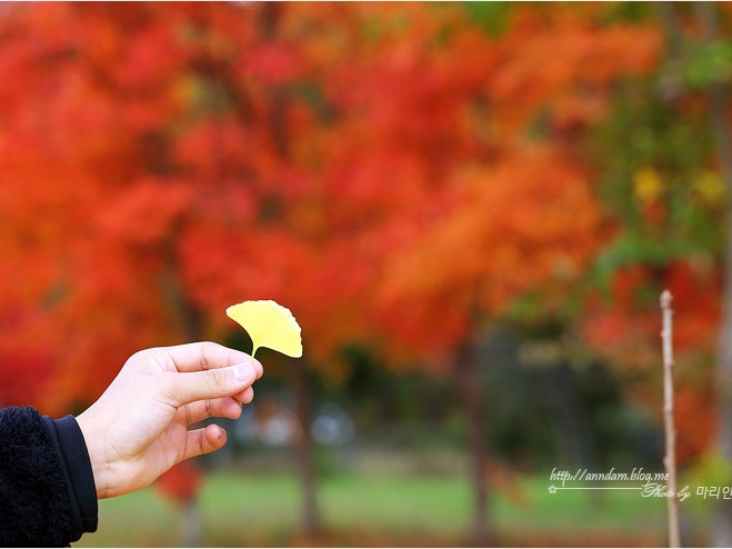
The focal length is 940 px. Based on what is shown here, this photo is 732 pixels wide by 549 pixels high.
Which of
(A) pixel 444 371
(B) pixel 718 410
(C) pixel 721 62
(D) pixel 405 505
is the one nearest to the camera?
(C) pixel 721 62

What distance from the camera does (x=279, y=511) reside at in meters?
12.1

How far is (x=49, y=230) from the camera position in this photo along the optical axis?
7.10 meters

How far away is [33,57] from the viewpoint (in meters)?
6.94

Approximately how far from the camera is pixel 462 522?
11.1 metres

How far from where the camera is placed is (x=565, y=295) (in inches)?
225

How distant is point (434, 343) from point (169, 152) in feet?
9.95

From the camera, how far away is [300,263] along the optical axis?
6.85 metres

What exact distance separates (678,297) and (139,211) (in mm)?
3949

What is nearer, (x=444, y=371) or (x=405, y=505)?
(x=405, y=505)

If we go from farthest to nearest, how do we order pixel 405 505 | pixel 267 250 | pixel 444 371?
pixel 444 371
pixel 405 505
pixel 267 250

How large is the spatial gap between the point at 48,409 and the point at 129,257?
341cm

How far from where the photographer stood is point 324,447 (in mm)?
18351

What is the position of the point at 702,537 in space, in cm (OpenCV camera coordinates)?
(291, 227, 815)

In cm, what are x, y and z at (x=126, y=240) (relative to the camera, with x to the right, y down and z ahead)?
(-183, -26, 715)

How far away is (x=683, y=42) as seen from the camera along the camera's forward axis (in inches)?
209

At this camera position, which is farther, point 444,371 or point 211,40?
point 444,371

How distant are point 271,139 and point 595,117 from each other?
113 inches

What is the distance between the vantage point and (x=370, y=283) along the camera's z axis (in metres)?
7.14

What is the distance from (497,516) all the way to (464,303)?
16.2 feet

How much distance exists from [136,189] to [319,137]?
2.24m

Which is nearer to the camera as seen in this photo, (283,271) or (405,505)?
(283,271)

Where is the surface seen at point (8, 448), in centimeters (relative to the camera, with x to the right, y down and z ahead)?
(-33, 16, 85)
